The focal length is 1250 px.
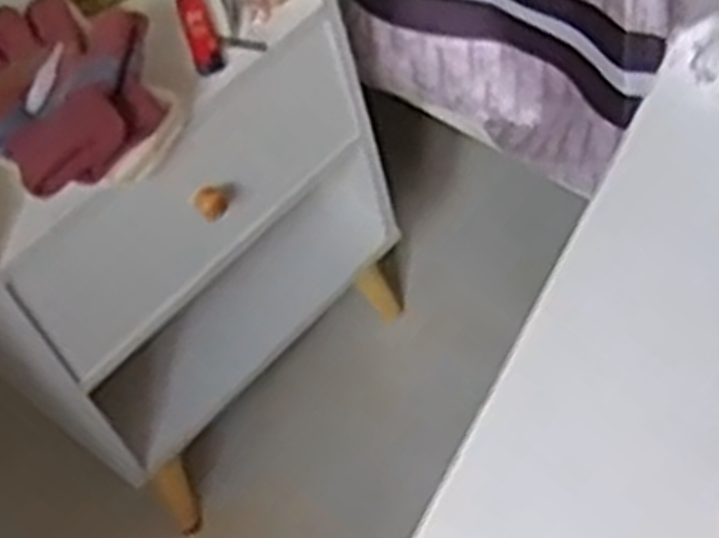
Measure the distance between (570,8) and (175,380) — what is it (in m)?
0.431

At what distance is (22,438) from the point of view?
3.734ft

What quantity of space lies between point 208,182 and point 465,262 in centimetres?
35.0

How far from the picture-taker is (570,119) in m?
0.974

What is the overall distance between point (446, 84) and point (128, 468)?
0.402 metres

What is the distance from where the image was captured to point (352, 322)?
47.27 inches

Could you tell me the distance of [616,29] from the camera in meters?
0.850

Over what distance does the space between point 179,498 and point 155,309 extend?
251mm

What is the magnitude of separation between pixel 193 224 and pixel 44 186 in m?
0.152

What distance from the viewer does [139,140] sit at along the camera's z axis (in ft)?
2.697

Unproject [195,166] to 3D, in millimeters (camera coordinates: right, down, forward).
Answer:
(-112, -72, 915)

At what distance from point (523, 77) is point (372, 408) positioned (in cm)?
37.9

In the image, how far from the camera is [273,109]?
94.2 centimetres

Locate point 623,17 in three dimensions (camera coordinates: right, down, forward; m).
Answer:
(0.178, -0.170, 0.832)

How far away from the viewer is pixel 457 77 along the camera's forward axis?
101.8 cm

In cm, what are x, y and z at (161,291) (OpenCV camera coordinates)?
(-14.2, 1.8, 95.0)

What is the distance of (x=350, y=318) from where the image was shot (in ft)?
3.937

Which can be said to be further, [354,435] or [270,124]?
[354,435]

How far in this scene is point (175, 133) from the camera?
2.783 feet

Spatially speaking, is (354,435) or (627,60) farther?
(354,435)
